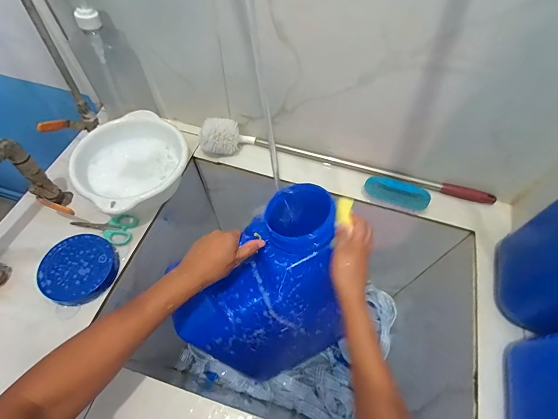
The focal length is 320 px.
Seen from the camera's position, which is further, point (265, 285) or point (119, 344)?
point (265, 285)

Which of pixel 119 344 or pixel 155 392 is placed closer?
pixel 119 344

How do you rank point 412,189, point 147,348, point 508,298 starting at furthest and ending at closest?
point 147,348
point 412,189
point 508,298

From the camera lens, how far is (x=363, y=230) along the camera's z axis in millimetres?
468

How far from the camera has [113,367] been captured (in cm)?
34.8

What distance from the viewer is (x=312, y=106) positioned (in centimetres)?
59.4

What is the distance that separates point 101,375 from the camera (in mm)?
336

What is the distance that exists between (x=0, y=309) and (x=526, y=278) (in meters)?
0.822

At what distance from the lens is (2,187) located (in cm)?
151.3

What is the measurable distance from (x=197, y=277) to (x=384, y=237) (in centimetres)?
39.9

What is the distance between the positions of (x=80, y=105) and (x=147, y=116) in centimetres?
11.5

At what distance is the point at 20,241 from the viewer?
1.837ft

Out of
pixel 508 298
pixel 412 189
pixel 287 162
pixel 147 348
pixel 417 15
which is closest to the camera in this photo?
pixel 417 15

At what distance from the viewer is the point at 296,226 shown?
0.522m

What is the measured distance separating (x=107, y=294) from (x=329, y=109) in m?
0.506

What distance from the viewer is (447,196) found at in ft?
2.093

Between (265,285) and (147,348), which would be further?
(147,348)

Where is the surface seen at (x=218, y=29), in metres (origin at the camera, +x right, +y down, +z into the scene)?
(-0.101, -0.299, 0.535)

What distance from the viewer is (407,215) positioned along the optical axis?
0.622m

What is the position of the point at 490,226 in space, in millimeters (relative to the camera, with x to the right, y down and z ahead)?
(401, 34, 599)

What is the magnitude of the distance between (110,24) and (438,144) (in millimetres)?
620

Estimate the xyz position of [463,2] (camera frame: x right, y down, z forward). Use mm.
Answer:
(226, -253, 398)

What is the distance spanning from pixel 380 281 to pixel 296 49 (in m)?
0.690
